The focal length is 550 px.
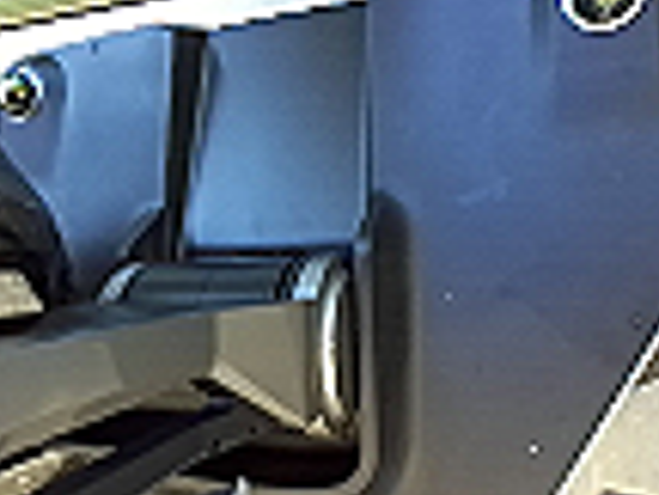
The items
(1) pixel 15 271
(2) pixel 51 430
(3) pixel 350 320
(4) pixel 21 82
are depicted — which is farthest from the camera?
(4) pixel 21 82

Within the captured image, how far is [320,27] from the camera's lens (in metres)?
0.51

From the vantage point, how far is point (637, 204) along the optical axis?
36.5 centimetres

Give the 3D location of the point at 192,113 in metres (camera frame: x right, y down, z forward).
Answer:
(-0.131, -0.129, 0.530)

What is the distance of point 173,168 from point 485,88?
28.3cm

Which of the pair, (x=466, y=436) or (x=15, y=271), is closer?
(x=15, y=271)

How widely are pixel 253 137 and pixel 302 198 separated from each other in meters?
0.08

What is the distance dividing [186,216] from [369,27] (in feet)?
0.77

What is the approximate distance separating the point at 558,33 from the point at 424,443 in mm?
310

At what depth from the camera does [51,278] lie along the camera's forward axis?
0.32m

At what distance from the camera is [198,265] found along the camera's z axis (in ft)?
1.33

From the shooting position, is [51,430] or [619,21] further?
[619,21]

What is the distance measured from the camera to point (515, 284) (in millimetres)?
382

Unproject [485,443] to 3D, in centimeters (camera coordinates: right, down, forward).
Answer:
(10.6, 13.4, 37.3)

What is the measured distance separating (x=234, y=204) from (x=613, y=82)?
322 millimetres

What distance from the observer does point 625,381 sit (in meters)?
0.35

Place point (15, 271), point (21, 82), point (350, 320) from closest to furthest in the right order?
point (15, 271) → point (350, 320) → point (21, 82)

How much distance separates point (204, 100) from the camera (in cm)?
53.8

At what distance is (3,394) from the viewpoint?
161 millimetres

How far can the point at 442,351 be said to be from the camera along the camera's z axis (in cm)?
38.8

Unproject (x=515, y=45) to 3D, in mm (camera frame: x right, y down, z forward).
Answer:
(138, -150, 403)

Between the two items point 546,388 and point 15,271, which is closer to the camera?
point 15,271

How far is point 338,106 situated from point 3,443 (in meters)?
0.38
